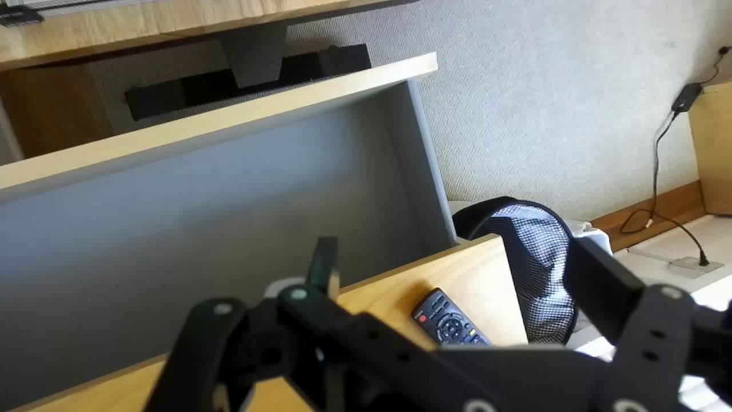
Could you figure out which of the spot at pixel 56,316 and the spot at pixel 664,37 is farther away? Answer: the spot at pixel 664,37
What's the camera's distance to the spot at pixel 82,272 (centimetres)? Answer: about 64.9 cm
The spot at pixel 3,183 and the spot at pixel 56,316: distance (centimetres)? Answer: about 28.2 cm
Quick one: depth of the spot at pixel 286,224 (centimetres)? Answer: about 71.3 cm
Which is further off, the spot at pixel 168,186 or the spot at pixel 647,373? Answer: the spot at pixel 168,186
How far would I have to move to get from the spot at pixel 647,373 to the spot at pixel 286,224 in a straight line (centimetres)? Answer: about 66.3 cm
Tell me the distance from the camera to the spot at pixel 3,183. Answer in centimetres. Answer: about 45.8 cm
